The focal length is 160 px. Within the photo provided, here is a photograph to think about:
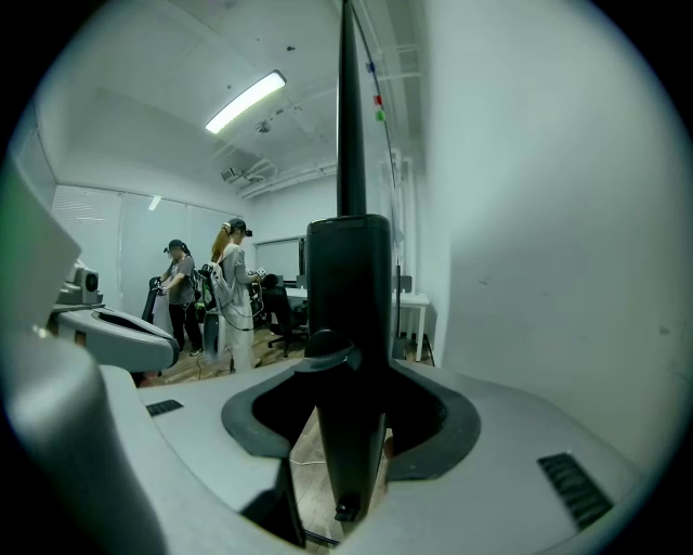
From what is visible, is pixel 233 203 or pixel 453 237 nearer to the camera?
pixel 453 237

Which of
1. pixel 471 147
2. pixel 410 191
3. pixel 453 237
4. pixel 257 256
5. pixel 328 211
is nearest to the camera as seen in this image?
pixel 471 147

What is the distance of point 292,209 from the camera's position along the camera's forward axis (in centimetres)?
316.9

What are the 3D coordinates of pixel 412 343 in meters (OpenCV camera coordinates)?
(0.940, 0.983, 2.239)

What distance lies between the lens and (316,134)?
8.185ft

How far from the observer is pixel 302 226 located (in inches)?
121.92

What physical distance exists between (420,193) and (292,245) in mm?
2616

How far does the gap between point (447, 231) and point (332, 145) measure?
9.475 feet

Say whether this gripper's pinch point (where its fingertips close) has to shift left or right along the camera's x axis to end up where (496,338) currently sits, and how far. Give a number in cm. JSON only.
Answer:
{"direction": "right", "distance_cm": 60.2}

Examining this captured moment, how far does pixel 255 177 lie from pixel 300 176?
113.5 cm

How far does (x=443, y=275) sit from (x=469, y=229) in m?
0.814

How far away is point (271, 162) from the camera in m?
2.724

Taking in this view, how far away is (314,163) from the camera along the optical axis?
8.297 feet

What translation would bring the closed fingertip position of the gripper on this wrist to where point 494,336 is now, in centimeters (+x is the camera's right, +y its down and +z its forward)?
(60.9, 19.4, 41.4)

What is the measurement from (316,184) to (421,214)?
206.7 centimetres

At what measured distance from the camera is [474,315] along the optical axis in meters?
0.749

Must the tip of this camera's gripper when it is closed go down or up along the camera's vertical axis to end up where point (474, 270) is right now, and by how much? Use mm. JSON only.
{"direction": "up", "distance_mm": 88}

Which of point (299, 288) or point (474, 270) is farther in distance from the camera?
point (299, 288)

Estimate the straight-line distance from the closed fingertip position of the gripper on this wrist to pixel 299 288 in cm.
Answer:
304.7

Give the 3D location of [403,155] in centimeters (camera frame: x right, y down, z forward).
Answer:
(98.0, -217.0, 245.6)

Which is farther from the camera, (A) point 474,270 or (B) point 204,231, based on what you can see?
(B) point 204,231

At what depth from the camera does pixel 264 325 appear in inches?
125.88

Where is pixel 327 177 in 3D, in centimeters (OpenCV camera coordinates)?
(-41.0, -194.6, 289.6)

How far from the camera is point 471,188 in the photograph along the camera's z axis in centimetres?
72.2

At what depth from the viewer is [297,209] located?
3134 millimetres

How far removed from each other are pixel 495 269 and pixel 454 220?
72.8 centimetres

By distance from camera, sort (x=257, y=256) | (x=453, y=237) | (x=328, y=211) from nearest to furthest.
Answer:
(x=453, y=237)
(x=328, y=211)
(x=257, y=256)
